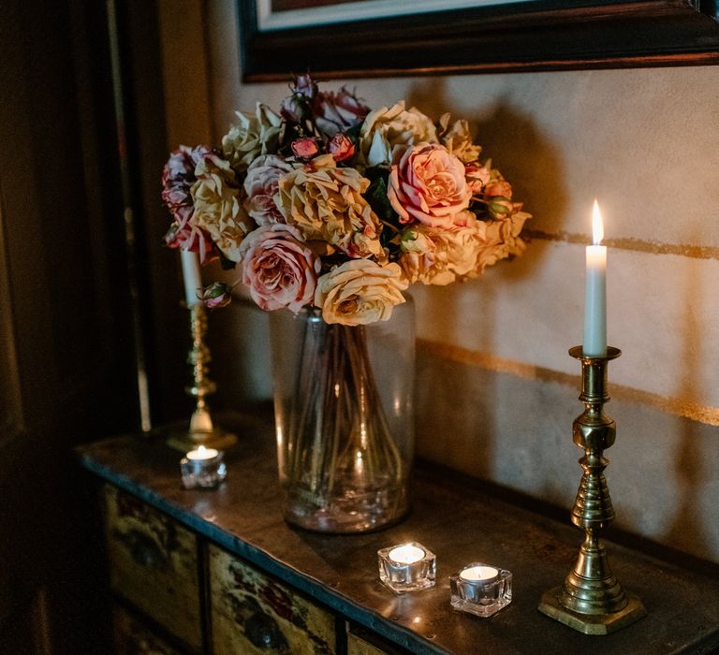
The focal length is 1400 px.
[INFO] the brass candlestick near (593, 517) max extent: 0.27 metres.
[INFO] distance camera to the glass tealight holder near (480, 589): 1.41 metres.
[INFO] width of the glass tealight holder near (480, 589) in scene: 0.05 metres.
